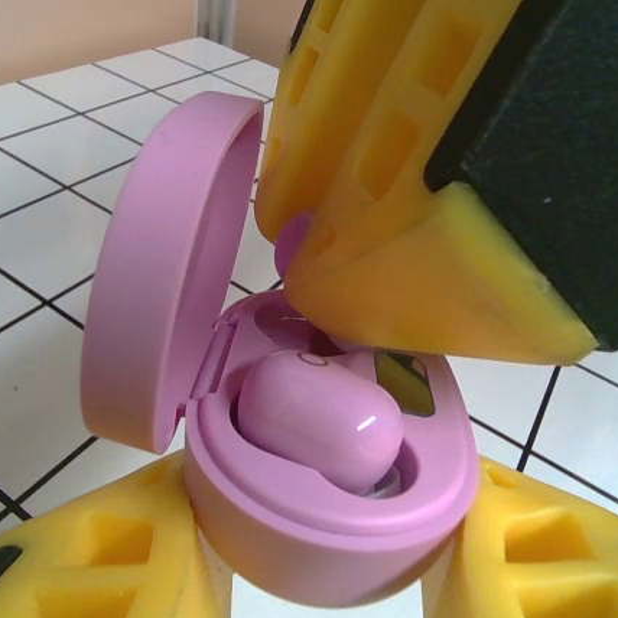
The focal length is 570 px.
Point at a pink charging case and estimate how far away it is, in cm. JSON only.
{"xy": [328, 532], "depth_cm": 6.1}
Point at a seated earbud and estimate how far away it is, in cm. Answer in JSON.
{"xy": [308, 412], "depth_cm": 6.8}
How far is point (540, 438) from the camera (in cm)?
35.4
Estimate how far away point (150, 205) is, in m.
0.064
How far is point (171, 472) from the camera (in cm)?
7.8
